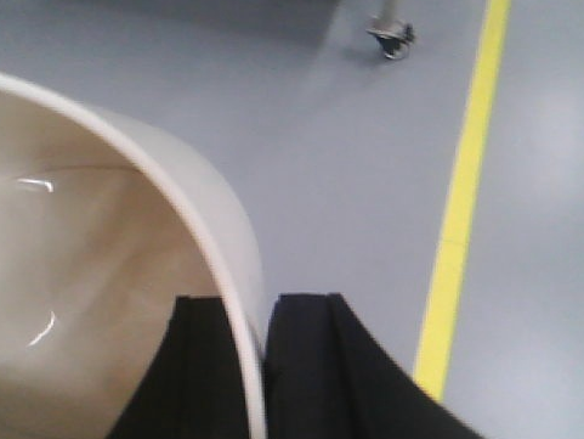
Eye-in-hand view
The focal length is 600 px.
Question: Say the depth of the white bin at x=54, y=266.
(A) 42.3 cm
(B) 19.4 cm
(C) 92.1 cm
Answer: B

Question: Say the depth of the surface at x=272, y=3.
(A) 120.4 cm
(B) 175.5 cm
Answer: B

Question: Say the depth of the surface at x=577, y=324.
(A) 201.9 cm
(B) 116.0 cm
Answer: B

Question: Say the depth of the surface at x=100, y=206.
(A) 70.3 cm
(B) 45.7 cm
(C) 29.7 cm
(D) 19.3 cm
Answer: D

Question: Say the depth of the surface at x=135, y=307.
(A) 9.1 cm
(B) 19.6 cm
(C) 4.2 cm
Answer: B

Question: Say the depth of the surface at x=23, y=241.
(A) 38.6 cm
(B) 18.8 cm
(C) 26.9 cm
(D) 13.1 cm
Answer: B

